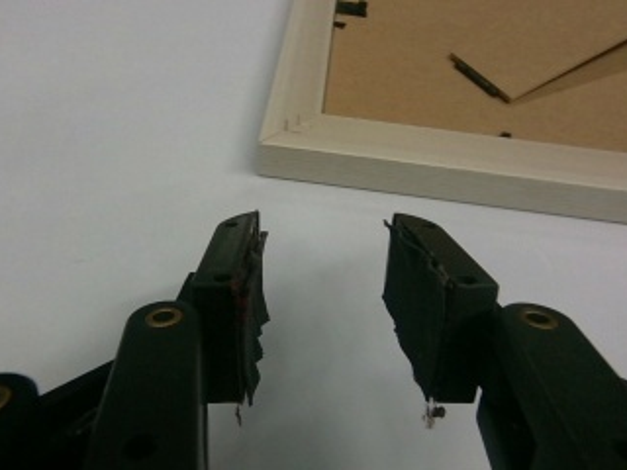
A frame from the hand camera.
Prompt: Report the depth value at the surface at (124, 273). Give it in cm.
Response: 14.9 cm.

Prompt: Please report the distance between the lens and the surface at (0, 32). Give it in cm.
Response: 22.4 cm.

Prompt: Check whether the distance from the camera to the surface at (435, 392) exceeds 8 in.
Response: No.

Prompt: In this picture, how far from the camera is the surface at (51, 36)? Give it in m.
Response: 0.226 m.

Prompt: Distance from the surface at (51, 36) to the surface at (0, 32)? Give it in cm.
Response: 2.9 cm.

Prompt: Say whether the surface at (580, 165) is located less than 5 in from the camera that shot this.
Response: No.

